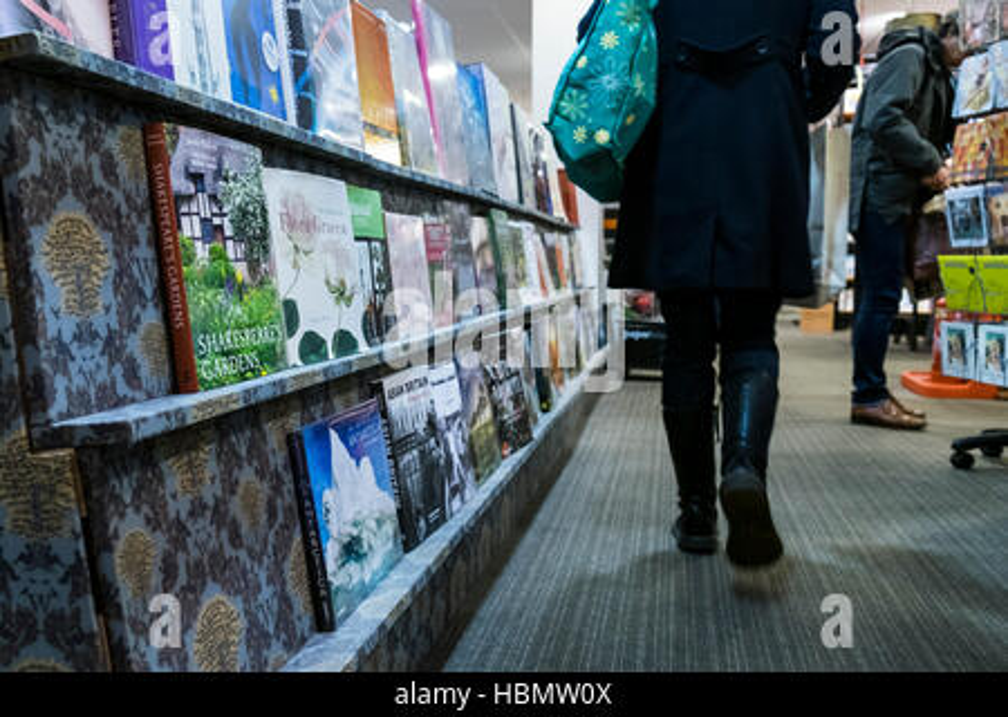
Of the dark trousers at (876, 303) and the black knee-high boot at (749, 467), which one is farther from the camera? It's the dark trousers.
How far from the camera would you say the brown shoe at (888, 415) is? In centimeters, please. Looks like 408.9 centimeters.
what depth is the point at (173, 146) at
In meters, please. That's 1.582 meters.
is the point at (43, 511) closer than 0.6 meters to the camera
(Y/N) N
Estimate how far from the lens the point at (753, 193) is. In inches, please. 91.5 inches.
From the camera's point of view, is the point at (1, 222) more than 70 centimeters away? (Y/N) Y
